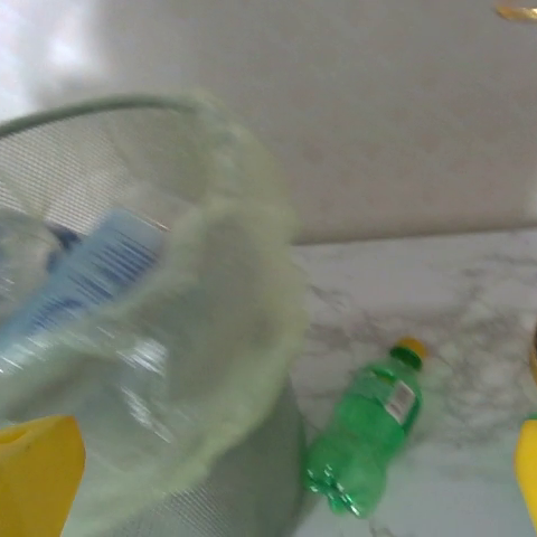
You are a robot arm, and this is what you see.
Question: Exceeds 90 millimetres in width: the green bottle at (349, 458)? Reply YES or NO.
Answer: NO

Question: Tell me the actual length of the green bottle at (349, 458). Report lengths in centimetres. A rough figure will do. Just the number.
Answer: 16

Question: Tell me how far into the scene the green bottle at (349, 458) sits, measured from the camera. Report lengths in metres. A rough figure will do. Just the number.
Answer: 0.31

